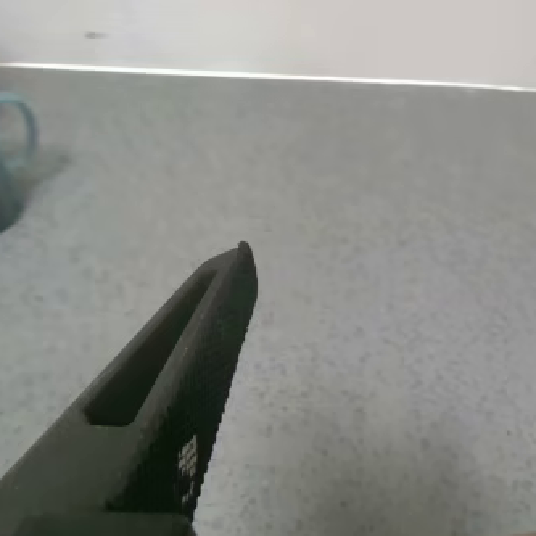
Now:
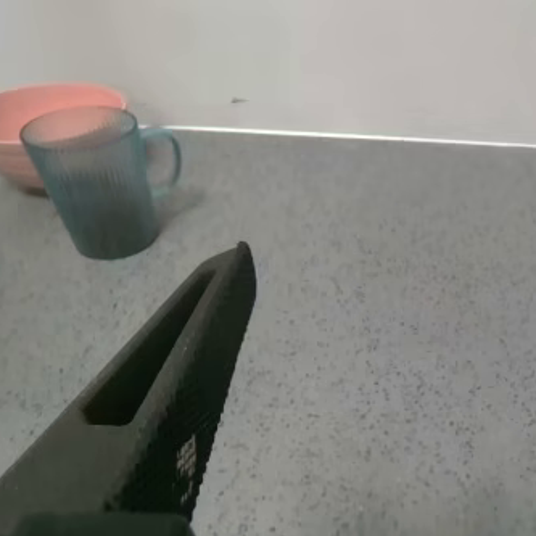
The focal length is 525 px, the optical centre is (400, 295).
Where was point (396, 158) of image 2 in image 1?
[281, 101]
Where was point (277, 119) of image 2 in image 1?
[144, 57]
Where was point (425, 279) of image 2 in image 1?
[317, 244]
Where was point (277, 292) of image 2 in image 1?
[166, 269]
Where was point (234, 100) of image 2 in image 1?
[89, 35]
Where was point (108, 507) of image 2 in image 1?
on the gripper
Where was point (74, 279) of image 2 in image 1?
out of view
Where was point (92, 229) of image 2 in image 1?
out of view
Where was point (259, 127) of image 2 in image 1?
[124, 66]
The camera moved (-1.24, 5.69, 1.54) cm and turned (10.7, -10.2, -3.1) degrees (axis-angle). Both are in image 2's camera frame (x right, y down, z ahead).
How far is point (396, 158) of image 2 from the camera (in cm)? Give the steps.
In image 1: (281, 101)
Lens distortion: small
Corrected for the turn = (281, 101) rotated by (-10.7, 10.2, 3.1) degrees = (387, 206)
Parallax in y = 206 - 158 = 48 px
Pixels from centre = 206 - 295 = -89 px
Depth = (focal length * move down - pixels from centre * move ahead) / parallax = (525 * 5.69 - (-89) * 1.54) / 48 = (2987.25 - (-137.06)) / 48 = 3124.31 / 48 = 65.1 cm
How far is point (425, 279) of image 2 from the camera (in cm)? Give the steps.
In image 1: (317, 244)
Lens distortion: small
Corrected for the turn = (317, 244) rotated by (-10.7, 10.2, 3.1) degrees = (412, 341)
Parallax in y = 341 - 279 = 62 px
Pixels from centre = 341 - 295 = 46 px
Depth = (focal length * move down - pixels from centre * move ahead) / parallax = (525 * 5.69 - 46 * 1.54) / 62 = (2987.25 - 70.84) / 62 = 2916.41 / 62 = 47.0 cm
